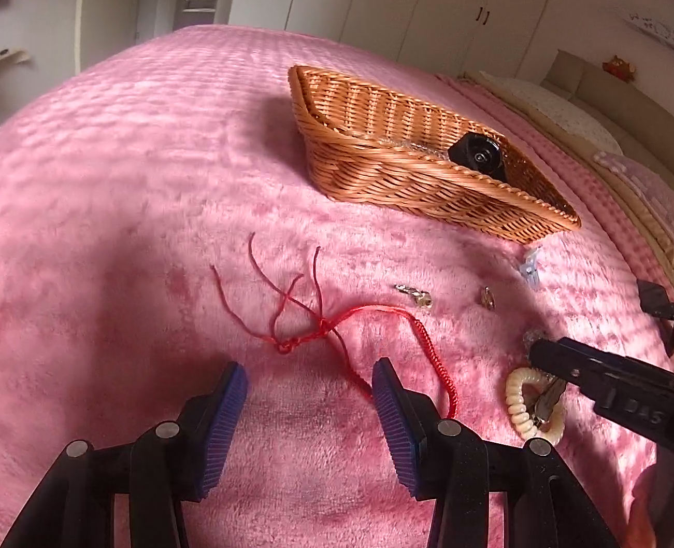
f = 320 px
Operator: Tell me how far into the scene the spot at pixel (110, 153) sits, measured from the camera. I need it in inches. A rough figure will do. Spell it out.
Robot: Eight inches.
Operator: Give me the range from the camera to the spot at pixel (326, 215). I need it in inches. A rough figure will do. Spell it out.
Robot: Eight inches.
Operator: Tell me the distance between the camera and the spot at pixel (489, 45). I need it in inches. A rough figure will do. Spell it out.
Robot: Sixty-eight inches.
